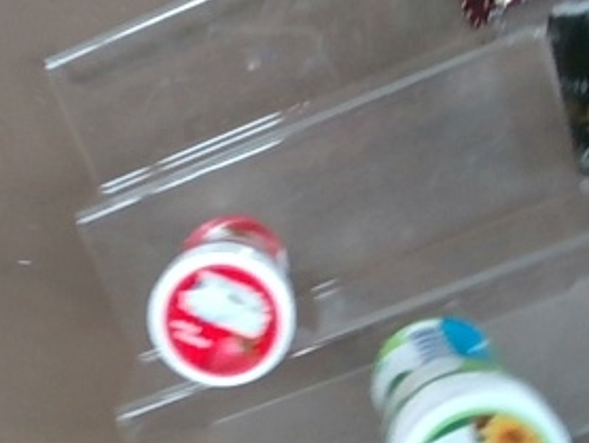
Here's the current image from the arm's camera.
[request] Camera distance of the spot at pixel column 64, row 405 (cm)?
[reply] Approx. 49.7 centimetres
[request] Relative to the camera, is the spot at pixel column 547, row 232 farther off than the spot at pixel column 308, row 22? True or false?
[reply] False
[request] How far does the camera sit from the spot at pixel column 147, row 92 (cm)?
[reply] Approx. 46.2 centimetres
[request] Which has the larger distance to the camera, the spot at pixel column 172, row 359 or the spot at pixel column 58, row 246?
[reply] The spot at pixel column 58, row 246
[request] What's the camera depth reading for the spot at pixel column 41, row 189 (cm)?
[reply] Approx. 47.2 centimetres
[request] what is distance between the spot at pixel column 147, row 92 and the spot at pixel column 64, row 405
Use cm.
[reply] Approx. 20.1 centimetres
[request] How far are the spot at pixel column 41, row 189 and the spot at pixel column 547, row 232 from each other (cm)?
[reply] Approx. 28.0 centimetres
